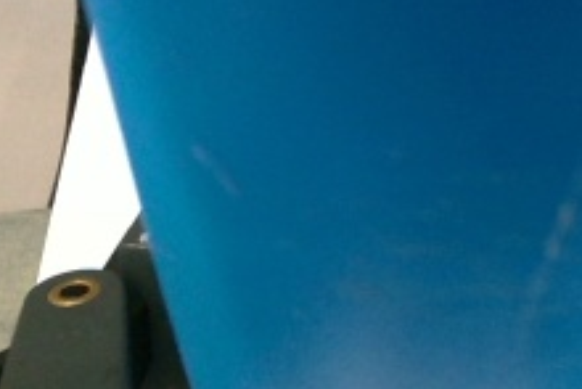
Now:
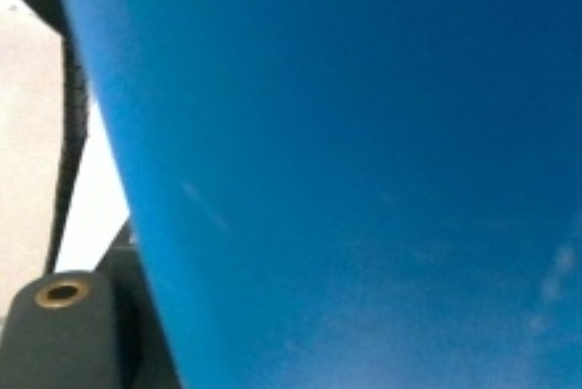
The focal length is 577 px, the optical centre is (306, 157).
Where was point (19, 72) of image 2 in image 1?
[24, 30]
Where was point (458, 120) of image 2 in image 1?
out of view
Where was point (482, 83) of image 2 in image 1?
out of view
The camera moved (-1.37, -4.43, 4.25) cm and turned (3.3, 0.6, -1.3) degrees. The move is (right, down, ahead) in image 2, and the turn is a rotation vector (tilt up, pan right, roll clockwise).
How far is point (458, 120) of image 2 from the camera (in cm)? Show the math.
In image 1: out of view, so can't triangulate
Depth ~ 4.2 cm
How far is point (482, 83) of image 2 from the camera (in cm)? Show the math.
In image 1: out of view, so can't triangulate
Depth ~ 4.0 cm
